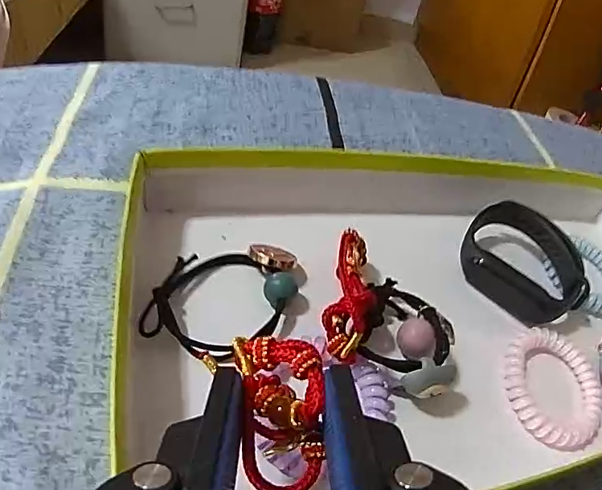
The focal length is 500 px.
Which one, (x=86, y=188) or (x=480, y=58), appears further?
(x=480, y=58)

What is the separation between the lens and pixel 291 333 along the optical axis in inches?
7.35

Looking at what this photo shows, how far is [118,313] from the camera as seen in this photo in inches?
5.64

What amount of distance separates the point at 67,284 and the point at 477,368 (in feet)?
0.56

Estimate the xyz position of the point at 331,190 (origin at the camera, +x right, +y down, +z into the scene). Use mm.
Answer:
(14, -25, 230)

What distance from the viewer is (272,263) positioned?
0.20 meters

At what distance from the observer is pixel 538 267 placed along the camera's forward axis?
23.8cm

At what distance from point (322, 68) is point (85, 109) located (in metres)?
1.29

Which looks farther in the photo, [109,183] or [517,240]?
[517,240]

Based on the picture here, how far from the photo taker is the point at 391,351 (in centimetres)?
18.3

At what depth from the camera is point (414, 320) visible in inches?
7.25

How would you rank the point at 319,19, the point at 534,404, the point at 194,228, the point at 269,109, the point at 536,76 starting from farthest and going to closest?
the point at 319,19, the point at 536,76, the point at 269,109, the point at 194,228, the point at 534,404

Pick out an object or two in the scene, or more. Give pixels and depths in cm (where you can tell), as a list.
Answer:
- green bead (280, 289): 18.8 cm
- red knotted cord (351, 295)
- purple coil tie (371, 388)
- green-edged white tray (126, 311): 15.3 cm

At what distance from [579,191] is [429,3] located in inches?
60.06

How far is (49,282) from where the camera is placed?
183 mm

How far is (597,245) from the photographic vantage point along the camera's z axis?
10.45 inches

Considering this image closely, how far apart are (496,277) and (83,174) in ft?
0.66

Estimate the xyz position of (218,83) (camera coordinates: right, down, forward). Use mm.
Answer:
(-52, -104, 303)
